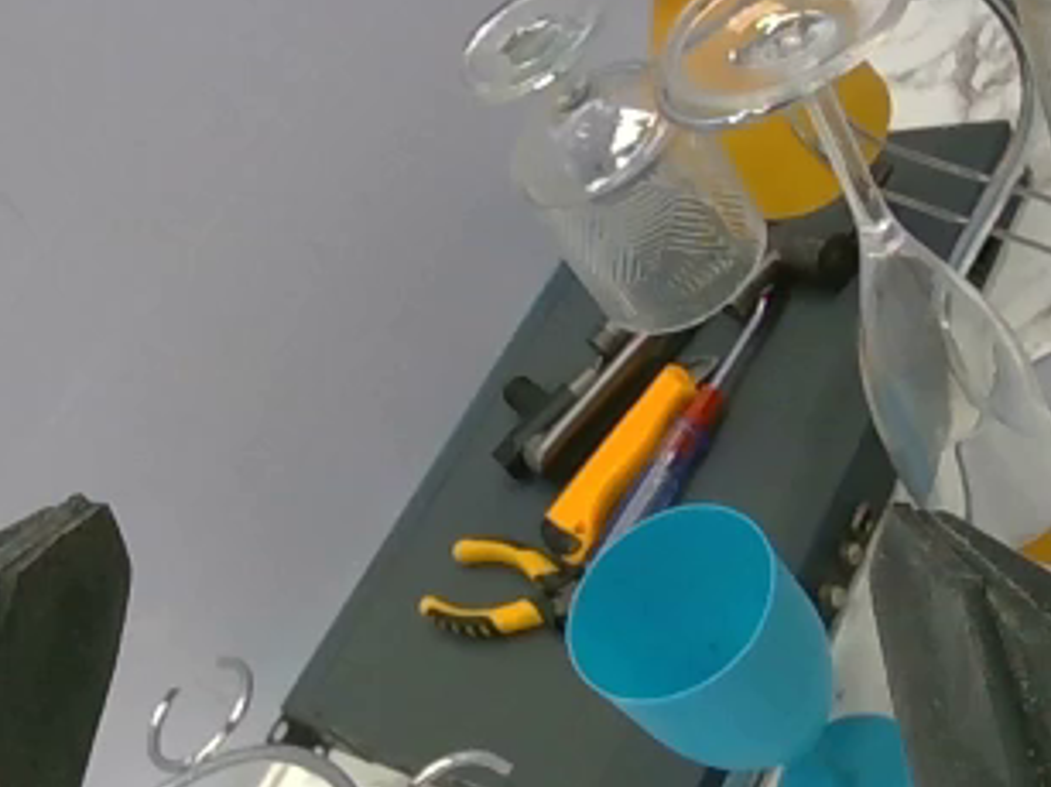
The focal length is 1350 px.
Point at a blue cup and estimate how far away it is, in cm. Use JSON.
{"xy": [693, 631], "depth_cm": 53.2}
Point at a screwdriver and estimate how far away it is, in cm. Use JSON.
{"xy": [693, 432], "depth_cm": 70.2}
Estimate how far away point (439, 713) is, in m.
0.690
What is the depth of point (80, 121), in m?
0.706
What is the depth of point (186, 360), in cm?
75.5
